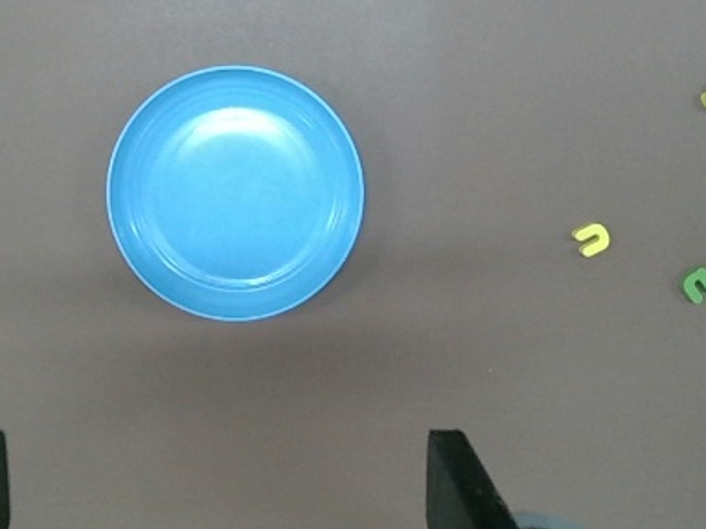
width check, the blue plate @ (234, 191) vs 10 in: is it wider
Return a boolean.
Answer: False
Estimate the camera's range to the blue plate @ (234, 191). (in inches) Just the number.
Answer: 22.3
